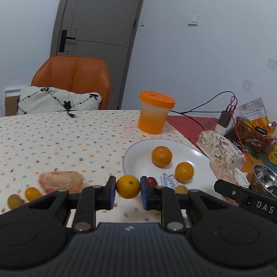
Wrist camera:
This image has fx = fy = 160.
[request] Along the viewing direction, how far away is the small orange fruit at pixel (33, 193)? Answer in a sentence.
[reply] The scene depth at the small orange fruit at pixel (33, 193) is 0.177 m.
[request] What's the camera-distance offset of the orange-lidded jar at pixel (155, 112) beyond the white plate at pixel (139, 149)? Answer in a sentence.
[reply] The camera's distance to the orange-lidded jar at pixel (155, 112) is greater than its distance to the white plate at pixel (139, 149) by 0.108 m.
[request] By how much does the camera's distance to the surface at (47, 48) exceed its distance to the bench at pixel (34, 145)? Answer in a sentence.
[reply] The range offset of the surface at (47, 48) beyond the bench at pixel (34, 145) is 0.871 m.
